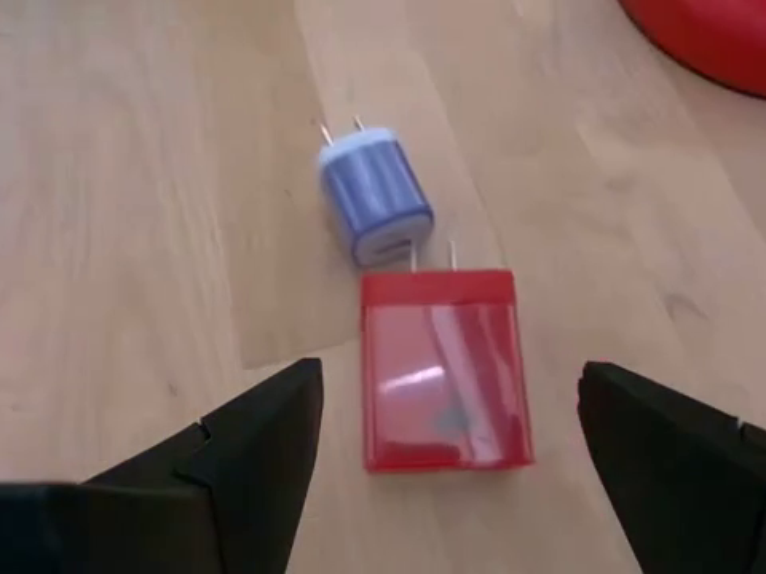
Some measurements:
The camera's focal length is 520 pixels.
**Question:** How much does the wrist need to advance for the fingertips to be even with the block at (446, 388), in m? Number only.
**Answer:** 0.020

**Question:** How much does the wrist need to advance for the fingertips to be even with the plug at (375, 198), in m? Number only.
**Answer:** 0.060

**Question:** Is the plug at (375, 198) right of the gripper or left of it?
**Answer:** left

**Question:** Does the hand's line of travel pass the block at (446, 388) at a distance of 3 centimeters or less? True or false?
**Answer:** True.

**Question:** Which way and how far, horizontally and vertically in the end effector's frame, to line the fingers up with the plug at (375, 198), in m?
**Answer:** left: 0.018, up: 0.027

